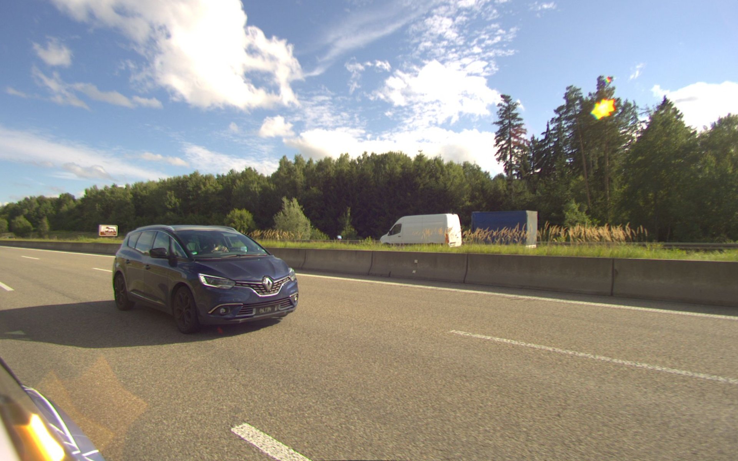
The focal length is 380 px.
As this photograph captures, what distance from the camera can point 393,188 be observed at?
69.3 metres

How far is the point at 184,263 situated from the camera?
755 cm

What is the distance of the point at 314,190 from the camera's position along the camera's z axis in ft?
259

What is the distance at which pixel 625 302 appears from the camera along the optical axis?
7.59 metres

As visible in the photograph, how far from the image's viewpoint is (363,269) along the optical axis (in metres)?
13.2

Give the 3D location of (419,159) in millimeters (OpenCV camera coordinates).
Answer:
(9892, -12029, 67709)

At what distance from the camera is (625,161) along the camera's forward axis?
167 ft

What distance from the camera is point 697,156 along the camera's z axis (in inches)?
1775

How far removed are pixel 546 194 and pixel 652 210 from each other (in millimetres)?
14999

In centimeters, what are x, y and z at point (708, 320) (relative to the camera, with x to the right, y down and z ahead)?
(548, 141, 608)

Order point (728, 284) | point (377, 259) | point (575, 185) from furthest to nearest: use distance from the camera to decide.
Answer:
1. point (575, 185)
2. point (377, 259)
3. point (728, 284)

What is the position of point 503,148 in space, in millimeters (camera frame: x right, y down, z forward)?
(23205, -13005, 63497)

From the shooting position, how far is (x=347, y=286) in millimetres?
10655

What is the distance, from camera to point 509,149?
6477cm

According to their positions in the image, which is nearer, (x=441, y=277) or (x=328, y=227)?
(x=441, y=277)

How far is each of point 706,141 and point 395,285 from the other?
55276mm

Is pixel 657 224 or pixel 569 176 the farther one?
pixel 569 176

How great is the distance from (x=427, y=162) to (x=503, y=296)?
65.1 meters

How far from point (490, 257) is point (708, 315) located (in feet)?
15.3

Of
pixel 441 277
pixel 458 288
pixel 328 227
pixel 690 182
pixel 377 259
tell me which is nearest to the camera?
pixel 458 288

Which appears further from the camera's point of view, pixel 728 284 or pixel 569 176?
pixel 569 176

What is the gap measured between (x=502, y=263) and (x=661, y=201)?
51532mm

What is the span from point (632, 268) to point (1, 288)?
658 inches
